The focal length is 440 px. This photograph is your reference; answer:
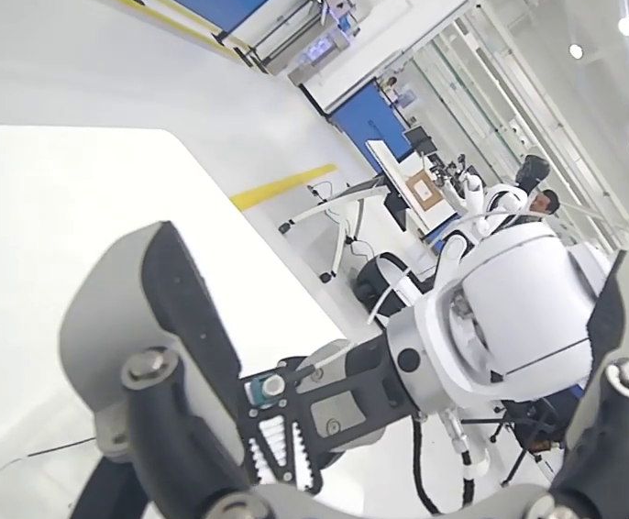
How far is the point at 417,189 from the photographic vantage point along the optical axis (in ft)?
8.70

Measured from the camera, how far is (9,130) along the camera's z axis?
19.38 inches

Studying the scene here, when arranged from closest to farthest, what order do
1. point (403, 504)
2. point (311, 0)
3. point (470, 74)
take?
point (403, 504) → point (311, 0) → point (470, 74)

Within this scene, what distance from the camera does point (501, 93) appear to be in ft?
17.44

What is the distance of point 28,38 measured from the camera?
188.2 cm

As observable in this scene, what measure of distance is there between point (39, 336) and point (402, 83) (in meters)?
5.90

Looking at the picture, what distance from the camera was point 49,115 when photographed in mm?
1715

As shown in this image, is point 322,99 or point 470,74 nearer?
point 322,99

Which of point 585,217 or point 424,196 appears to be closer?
point 424,196

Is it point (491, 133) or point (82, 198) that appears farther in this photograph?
point (491, 133)

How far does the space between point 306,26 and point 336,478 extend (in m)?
4.91

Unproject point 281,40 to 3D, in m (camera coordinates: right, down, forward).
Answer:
(-0.358, -2.333, 4.662)

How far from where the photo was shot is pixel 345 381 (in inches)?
12.40

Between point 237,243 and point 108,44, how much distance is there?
2214mm

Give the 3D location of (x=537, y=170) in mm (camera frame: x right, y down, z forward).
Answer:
(1417, -570, 2585)

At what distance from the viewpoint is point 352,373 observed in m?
0.31

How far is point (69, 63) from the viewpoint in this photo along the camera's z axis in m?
2.01

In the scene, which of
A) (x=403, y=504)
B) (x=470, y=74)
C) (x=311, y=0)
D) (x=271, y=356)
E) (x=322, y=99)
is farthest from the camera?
(x=470, y=74)

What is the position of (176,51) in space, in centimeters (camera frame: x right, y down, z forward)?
(-96.2, -144.9, 316.3)

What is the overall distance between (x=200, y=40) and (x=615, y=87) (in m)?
4.43

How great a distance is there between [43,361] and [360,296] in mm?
2509

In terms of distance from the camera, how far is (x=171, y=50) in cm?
310.3

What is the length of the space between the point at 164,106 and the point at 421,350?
2565 mm
